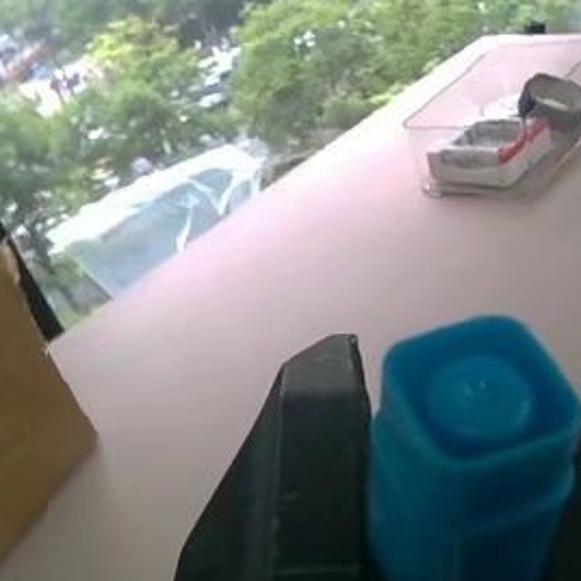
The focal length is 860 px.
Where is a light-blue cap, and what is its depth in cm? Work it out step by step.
Position in the image: (471, 458)
Endpoints: (370, 488), (558, 519)
Size in pixels = √((558 − 370)² + (519 − 488)²) = 191 px
Actual size ≈ 1.3 cm
Distance = focal length × actual size ÷ size in pixels = 860 × 1.3 ÷ 191 = 5.9 cm
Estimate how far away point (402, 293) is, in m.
0.494
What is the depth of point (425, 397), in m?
0.060
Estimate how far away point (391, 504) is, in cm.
6.1
